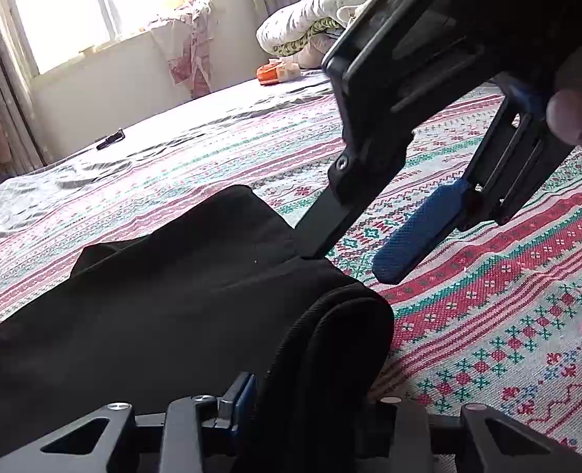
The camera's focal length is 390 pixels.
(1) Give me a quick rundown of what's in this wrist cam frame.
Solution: A piece of black fabric is spread on a bed with a striped, patterned cover, and part of it is bunched up near the gripper. Dark gripper parts come in from the upper right and the bottom edge. Further back there's a small orange item, some bundled bedding and a pale wall.
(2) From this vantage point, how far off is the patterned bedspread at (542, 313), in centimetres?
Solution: About 17.5 cm.
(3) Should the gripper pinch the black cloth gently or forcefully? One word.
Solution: Gently
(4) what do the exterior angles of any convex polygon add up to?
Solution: 360 degrees
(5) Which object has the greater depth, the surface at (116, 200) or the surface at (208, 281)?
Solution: The surface at (116, 200).
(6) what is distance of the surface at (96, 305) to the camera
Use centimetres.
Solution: About 27.7 cm.
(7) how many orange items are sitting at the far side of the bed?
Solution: There is one orange item there.
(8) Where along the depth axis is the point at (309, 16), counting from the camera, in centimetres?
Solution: About 107.6 cm.
